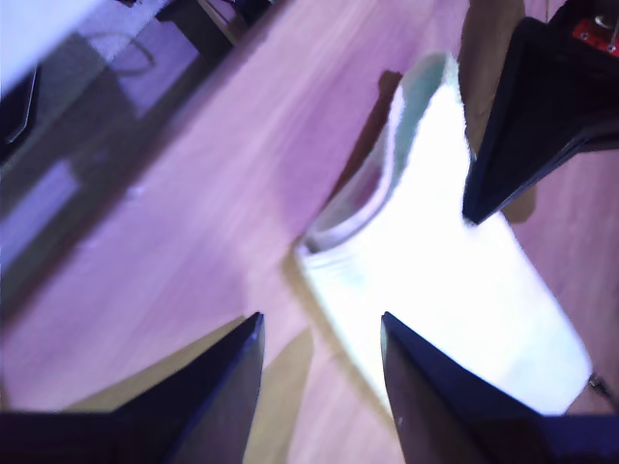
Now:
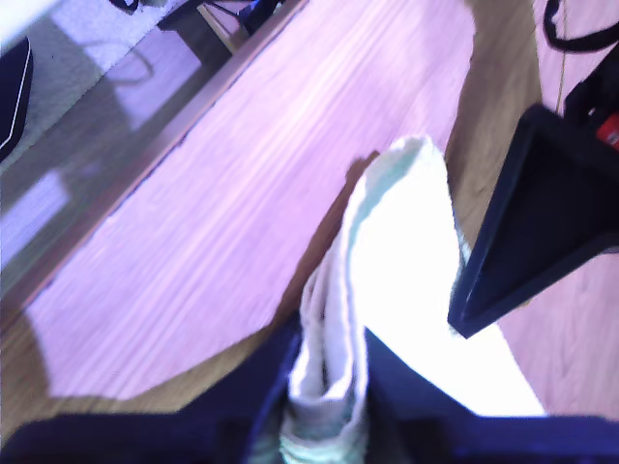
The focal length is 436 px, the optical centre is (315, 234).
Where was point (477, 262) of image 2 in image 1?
[485, 157]
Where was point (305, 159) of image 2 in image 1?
[347, 65]
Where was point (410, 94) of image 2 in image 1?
[423, 23]
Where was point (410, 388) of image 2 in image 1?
on the gripper
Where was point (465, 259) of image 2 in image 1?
[473, 167]
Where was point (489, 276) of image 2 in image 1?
[496, 168]
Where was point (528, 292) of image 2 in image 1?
[528, 174]
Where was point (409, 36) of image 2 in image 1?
out of view
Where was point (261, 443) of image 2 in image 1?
on the gripper
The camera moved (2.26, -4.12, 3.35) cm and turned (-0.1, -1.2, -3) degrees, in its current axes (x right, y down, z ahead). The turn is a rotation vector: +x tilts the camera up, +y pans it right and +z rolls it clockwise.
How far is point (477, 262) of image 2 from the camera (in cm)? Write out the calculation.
Match in image 1: (485, 157)
Lens distortion: small
With the camera's turn undone = (485, 157) rotated by (0.1, 1.2, 3) degrees = (500, 165)
Parallax in y = 165 − 262 = -97 px
Pixels from centre = 165 − 234 = -69 px
Depth = (focal length × move down − pixels from centre × move ahead) ÷ parallax = (436 × (-4.12) − (-69) × 3.35) ÷ (-97) = (-1796.32 − (-231.15)) ÷ (-97) = -1565.17 ÷ (-97) = 16.1 cm
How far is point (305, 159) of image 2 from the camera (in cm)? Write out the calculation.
Match in image 1: (347, 65)
Lens distortion: small
With the camera's turn undone = (347, 65) rotated by (0.1, 1.2, 3) degrees = (365, 66)
Parallax in y = 66 − 159 = -93 px
Pixels from centre = 66 − 234 = -168 px
Depth = (focal length × move down − pixels from centre × move ahead) ÷ parallax = (436 × (-4.12) − (-168) × 3.35) ÷ (-93) = (-1796.32 − (-562.8)) ÷ (-93) = -1233.52 ÷ (-93) = 13.3 cm
